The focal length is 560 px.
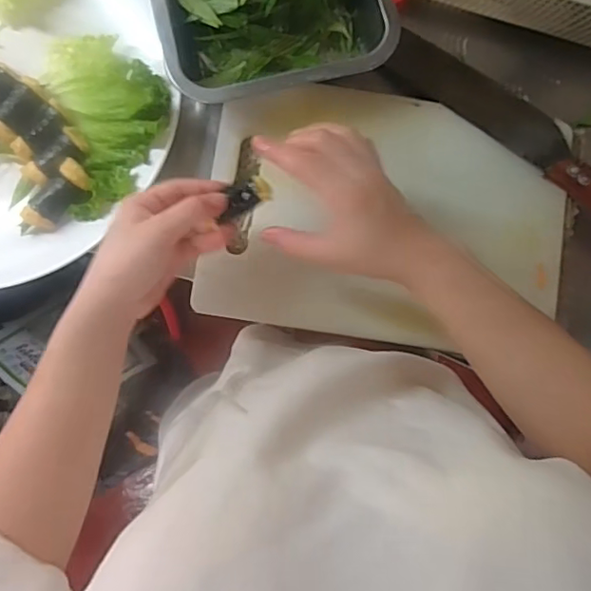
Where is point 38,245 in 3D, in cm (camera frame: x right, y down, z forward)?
(-21.9, -4.5, 45.7)

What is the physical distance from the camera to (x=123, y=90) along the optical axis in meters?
0.452

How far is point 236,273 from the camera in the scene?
0.478 m

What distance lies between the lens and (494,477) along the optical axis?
0.846 ft

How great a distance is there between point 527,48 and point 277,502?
1.575 ft

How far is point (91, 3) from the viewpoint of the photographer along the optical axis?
0.467 metres

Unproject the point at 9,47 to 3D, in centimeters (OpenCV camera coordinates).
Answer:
(-26.1, -22.7, 47.1)

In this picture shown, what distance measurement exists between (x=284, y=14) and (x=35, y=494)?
1.346 feet

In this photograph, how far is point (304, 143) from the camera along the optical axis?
1.235 ft

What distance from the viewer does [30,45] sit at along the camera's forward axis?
0.478 meters

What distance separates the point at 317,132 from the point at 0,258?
284mm

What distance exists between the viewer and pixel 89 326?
36.1 centimetres

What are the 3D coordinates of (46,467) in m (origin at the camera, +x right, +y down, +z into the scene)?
(-0.156, 0.104, 0.346)

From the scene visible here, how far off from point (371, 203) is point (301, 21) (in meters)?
0.214

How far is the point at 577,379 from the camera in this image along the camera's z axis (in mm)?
377

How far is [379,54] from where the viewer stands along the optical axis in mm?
432
